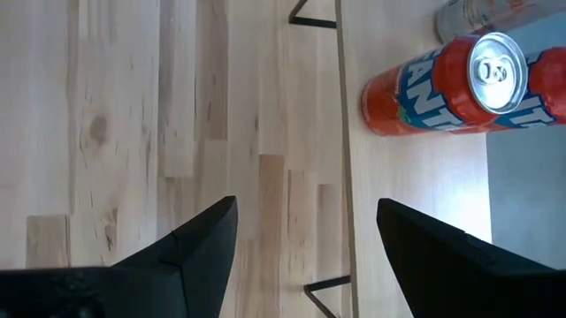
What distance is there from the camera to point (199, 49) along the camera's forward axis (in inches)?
15.07

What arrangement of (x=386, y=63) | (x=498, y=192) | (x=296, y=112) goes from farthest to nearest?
(x=498, y=192), (x=296, y=112), (x=386, y=63)

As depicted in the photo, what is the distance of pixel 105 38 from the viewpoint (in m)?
0.34

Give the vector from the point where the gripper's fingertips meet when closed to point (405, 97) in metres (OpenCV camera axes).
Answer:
(0.082, -0.067, 0.115)

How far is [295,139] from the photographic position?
1.402ft

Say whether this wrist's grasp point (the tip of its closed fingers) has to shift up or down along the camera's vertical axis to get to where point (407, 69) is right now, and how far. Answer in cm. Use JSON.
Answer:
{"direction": "up", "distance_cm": 9.0}

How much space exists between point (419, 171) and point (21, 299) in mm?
334

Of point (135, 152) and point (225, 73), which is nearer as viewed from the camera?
point (135, 152)

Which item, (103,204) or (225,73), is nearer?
(103,204)

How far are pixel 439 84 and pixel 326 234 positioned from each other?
30.4cm

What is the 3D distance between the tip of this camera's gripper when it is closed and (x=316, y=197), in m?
0.33

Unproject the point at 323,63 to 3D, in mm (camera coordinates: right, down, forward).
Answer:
(55, -149, 445)

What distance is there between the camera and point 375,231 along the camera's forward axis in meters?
0.30

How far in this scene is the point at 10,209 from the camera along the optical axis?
311 millimetres

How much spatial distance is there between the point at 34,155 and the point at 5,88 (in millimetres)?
78

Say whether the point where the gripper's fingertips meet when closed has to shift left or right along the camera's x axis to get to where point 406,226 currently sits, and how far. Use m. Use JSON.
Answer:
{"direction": "right", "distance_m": 0.025}

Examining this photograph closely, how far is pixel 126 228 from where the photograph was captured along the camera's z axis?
0.35 m

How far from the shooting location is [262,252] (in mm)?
407

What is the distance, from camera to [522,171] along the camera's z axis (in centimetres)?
156.9

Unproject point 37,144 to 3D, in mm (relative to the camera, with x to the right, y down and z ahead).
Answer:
(-283, -16, 320)

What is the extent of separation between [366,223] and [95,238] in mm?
314

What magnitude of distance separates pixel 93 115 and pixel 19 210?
130 mm

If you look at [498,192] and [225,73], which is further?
[498,192]

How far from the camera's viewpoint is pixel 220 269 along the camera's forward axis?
8.3 cm

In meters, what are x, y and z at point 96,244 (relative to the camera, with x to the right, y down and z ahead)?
(-0.228, 0.102, 0.338)

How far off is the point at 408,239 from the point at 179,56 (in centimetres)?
37.4

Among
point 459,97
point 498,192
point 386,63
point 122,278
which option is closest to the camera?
point 122,278
